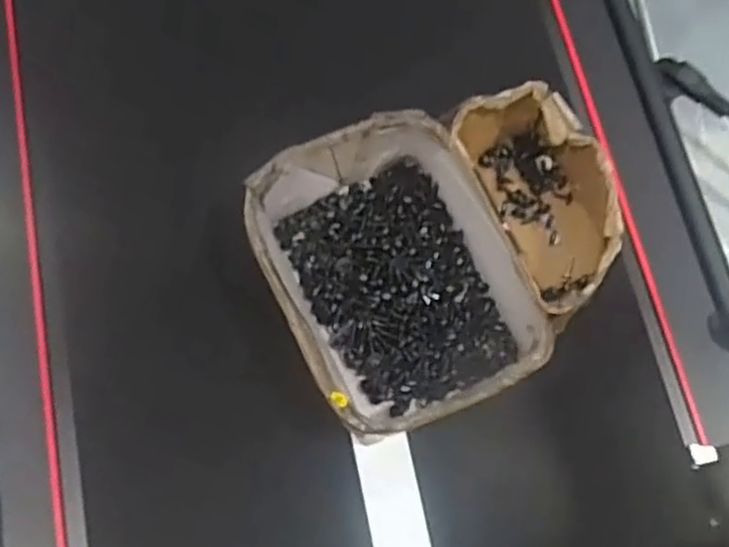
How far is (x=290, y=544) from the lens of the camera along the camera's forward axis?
19.90 inches

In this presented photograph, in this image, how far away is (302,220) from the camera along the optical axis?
0.505 metres

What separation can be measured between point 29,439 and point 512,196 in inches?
14.18

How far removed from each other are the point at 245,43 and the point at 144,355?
252 mm

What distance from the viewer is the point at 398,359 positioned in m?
0.471

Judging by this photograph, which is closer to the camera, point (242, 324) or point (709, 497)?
point (709, 497)

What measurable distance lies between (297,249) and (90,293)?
0.470ft

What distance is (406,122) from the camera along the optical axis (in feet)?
1.486

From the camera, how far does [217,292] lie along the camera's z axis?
51.7 cm

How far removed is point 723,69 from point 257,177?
17.15 inches

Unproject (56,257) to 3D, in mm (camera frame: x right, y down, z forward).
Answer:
(-214, -11, 509)

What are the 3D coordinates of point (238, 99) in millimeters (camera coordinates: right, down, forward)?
(-96, -134, 555)

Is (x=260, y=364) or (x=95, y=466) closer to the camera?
(x=95, y=466)

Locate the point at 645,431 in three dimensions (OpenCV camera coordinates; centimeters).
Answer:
(18.7, 10.6, 46.9)

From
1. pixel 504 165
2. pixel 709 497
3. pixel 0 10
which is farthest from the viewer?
pixel 0 10

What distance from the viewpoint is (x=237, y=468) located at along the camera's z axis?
0.513 m

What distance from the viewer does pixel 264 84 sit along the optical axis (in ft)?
1.874

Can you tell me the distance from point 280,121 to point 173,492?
0.289 m

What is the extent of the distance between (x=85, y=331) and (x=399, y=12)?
0.371m

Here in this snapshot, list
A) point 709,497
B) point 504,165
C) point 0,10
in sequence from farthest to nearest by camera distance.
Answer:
1. point 0,10
2. point 504,165
3. point 709,497

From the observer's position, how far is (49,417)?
481mm

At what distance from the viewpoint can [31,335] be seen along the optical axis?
496 millimetres
